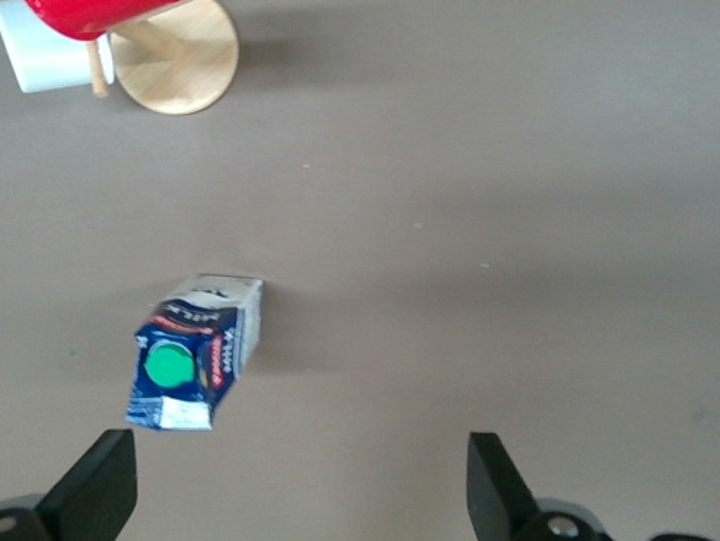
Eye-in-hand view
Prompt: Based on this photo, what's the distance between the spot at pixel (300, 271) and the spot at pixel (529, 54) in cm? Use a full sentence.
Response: The distance of the spot at pixel (300, 271) from the spot at pixel (529, 54) is about 31.5 cm.

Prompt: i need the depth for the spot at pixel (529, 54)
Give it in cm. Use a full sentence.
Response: The range from the camera to the spot at pixel (529, 54) is 55.2 cm.

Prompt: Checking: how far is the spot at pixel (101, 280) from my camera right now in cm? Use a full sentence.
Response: The distance from the camera to the spot at pixel (101, 280) is 58.9 cm.

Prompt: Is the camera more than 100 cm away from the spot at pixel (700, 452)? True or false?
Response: False

